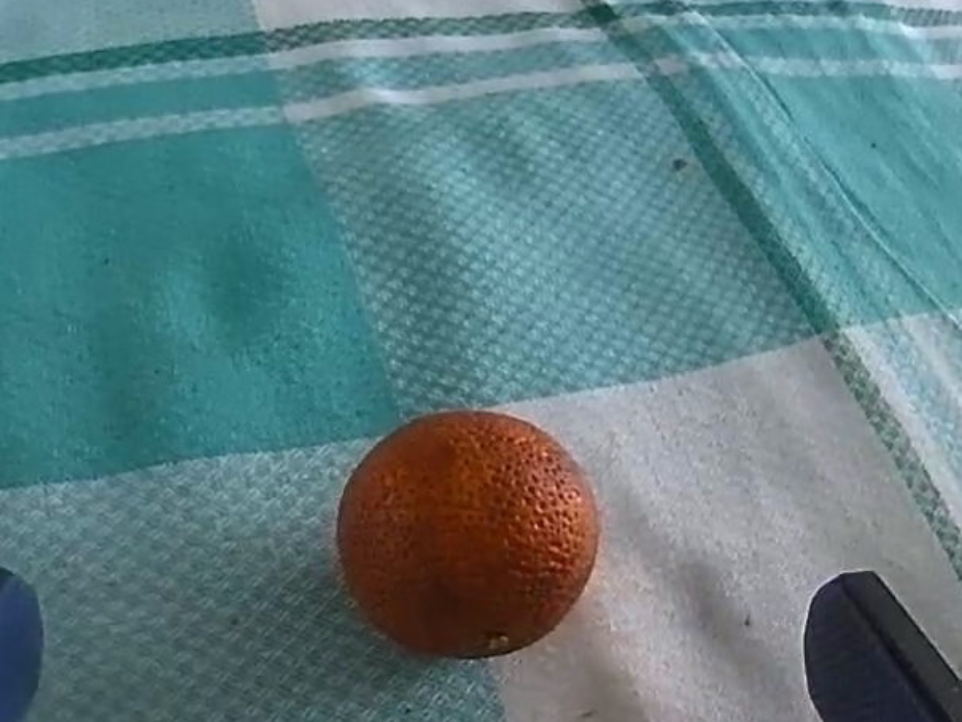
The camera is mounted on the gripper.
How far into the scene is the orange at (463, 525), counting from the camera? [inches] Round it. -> 4 in.
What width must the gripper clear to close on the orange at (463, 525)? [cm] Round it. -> 3 cm.
